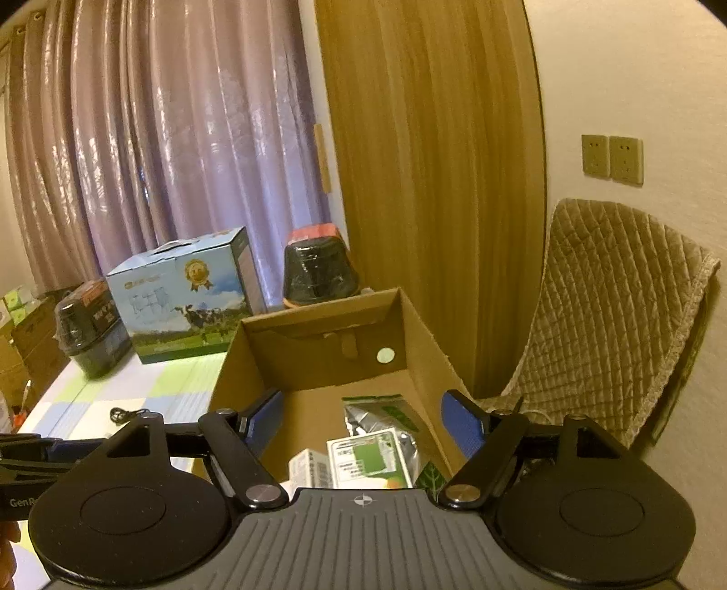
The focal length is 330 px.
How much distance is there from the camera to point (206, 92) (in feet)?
3.677

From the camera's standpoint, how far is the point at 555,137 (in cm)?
61.6

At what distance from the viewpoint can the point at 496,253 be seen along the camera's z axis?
0.775 m

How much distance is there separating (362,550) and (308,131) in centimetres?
147.6

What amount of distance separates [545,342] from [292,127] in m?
1.221

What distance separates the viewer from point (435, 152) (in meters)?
0.648

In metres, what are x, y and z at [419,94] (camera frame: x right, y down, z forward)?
(0.116, -0.453, 0.588)

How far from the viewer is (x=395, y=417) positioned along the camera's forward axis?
0.352m

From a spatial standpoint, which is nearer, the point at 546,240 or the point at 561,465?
the point at 561,465

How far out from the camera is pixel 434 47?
540 mm

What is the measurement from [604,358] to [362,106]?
68.0 centimetres

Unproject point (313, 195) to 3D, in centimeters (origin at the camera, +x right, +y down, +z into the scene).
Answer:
(-21.0, -50.5, 137.8)

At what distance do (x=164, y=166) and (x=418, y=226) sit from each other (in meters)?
1.222

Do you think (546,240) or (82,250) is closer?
(546,240)

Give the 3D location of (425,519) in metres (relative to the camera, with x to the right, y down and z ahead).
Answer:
(0.011, 0.036, 0.051)

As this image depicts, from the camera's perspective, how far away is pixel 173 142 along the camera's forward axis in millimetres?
1191

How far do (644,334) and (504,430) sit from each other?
544 millimetres

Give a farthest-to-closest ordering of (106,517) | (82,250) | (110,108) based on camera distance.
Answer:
(82,250), (110,108), (106,517)

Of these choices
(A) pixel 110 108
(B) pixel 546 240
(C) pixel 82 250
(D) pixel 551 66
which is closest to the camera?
(D) pixel 551 66

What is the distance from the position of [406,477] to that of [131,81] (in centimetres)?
174.4

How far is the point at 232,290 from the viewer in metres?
0.545

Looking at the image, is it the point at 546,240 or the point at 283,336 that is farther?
the point at 546,240

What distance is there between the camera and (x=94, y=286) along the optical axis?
1.816 ft
